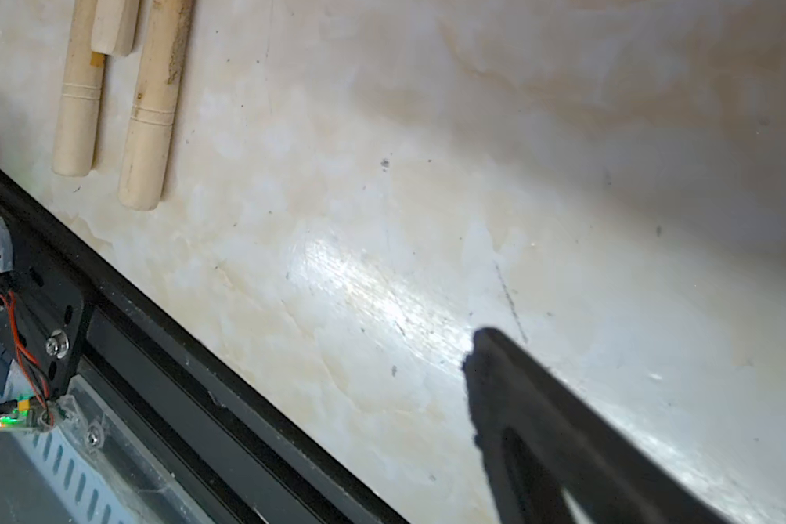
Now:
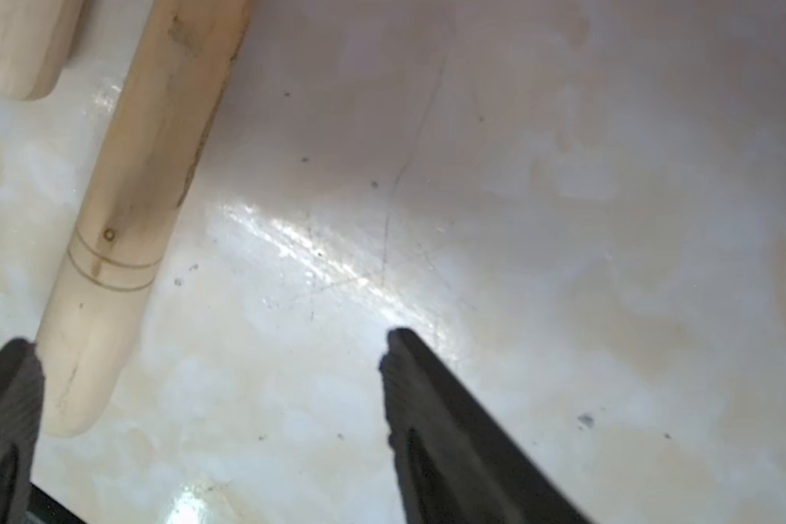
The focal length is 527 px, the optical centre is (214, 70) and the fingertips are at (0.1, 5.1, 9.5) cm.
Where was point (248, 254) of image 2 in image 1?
[213, 115]
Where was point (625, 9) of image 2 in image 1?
out of view
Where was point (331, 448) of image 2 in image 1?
[268, 223]
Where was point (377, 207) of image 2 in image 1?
[261, 72]
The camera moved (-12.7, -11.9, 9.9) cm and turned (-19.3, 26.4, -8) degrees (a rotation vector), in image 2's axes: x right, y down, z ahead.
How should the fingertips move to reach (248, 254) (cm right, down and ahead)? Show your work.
Match in image 1: (213, 115)
Lens distortion: small
Without the rotation = (213, 115) rotated by (19.3, -26.4, 8) degrees = (-49, -94)
Parallax in y = -94 - 254 = -348 px
Pixels from centre = -94 - 70 = -164 px
Depth = (focal length × move down - pixels from centre × move ahead) / parallax = (527 × (-11.9) - (-164) × 9.9) / (-348) = (-6271.3 - (-1623.6)) / (-348) = -4647.7 / (-348) = 13.4 cm
Right of the camera ≈ 0.9 cm
Down from the camera ≈ 4.4 cm
Offset = (right, down, depth) - fingertips = (0.9, 4.4, 13.4) - (0.1, 5.1, 9.5) = (0.8, -0.7, 3.9) cm
Between the fingers? no
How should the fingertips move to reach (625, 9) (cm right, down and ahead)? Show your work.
Match in image 1: out of view, so can't triangulate
Depth ≈ 11.3 cm
Right of the camera = (x - centre x) × depth / focal length = (625 - 214) × 11.3 / 527 = 8.8 cm
Down from the camera = (y - centre y) × depth / focal length = (9 - 70) × 11.3 / 527 = -1.3 cm
Offset = (right, down, depth) - fingertips = (8.8, -1.3, 11.3) - (0.1, 5.1, 9.5) = (8.7, -6.4, 1.8) cm
Between the fingers? no
